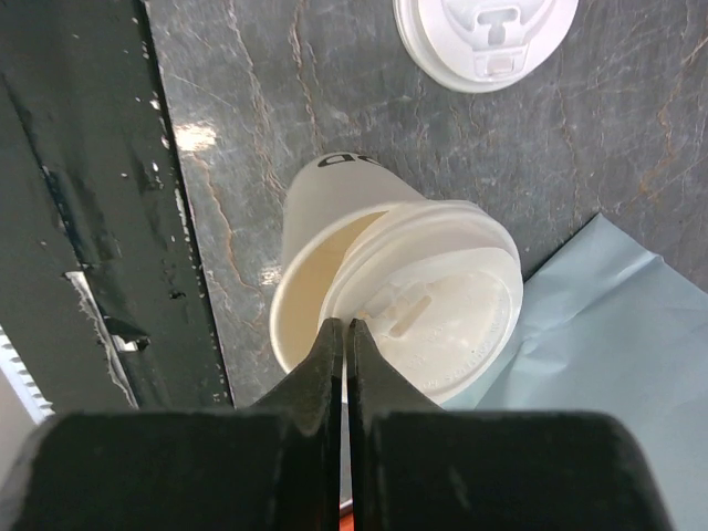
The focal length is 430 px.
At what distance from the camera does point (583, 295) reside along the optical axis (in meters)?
0.275

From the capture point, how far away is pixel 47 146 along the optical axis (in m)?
0.203

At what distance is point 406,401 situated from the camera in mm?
79

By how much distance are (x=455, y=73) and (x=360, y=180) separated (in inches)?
2.86

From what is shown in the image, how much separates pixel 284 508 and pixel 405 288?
0.109m

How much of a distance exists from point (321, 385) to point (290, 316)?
0.088m

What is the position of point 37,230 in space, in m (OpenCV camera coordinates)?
(-0.163, -0.019, 0.222)

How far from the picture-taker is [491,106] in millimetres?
243

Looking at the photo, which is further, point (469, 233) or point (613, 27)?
point (613, 27)

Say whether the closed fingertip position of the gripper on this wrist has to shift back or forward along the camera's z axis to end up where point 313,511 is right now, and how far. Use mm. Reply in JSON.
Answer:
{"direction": "back", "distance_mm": 93}

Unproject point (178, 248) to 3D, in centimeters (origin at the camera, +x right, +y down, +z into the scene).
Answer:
(-10.0, -1.0, 24.8)

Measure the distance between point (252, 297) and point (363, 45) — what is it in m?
0.160

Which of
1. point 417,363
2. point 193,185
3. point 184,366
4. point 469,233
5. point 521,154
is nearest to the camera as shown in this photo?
point 469,233

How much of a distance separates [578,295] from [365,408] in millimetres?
249

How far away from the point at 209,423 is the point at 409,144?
230 millimetres

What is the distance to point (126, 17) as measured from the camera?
18.5 cm

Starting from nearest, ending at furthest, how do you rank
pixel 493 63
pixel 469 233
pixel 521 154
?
pixel 469 233, pixel 493 63, pixel 521 154

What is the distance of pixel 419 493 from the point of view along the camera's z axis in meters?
0.030

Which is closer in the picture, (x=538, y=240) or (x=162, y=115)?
(x=162, y=115)

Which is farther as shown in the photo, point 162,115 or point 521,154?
point 521,154

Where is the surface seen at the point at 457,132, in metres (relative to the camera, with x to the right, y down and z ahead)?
(0.060, -0.077, 0.247)

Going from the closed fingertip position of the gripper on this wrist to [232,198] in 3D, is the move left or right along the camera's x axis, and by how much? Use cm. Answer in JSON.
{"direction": "left", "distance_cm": 6.4}

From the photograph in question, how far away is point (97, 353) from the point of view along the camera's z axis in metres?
0.271

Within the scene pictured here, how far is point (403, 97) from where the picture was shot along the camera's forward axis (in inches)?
9.04

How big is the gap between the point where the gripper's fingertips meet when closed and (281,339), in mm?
37

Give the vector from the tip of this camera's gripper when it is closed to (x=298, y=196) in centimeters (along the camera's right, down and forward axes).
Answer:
(-2.5, -5.6, 6.6)

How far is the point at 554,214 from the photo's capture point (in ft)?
0.962
